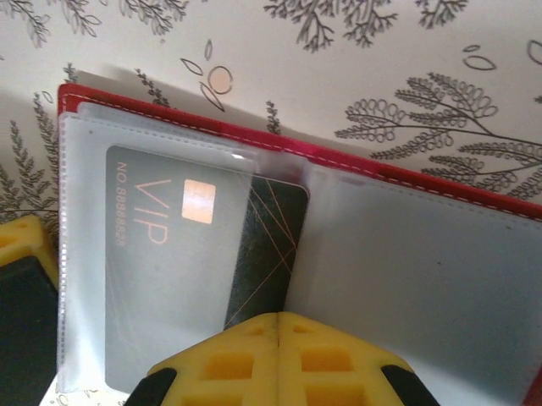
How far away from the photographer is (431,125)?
75 mm

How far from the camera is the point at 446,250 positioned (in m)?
0.078

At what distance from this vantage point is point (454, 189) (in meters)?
0.076

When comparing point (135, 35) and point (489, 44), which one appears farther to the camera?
point (135, 35)

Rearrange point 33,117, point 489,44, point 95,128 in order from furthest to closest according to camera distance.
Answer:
point 33,117 → point 95,128 → point 489,44

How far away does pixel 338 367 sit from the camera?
0.235ft

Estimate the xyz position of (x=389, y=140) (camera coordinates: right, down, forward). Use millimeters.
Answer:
(28, -15, 79)

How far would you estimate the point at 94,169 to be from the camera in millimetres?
96

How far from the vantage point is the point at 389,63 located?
75mm

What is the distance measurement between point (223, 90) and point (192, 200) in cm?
3.2

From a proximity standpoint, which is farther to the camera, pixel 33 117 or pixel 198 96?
pixel 33 117

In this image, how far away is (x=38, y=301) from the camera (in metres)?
0.098

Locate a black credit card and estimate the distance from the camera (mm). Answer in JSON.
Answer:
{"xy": [268, 246], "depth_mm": 91}

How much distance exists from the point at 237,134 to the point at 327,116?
0.079ft

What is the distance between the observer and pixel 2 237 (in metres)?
0.105

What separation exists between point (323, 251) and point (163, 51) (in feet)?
0.238

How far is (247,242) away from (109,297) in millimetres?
51

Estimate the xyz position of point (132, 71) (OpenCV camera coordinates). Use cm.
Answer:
(-4.3, -4.0, 9.9)
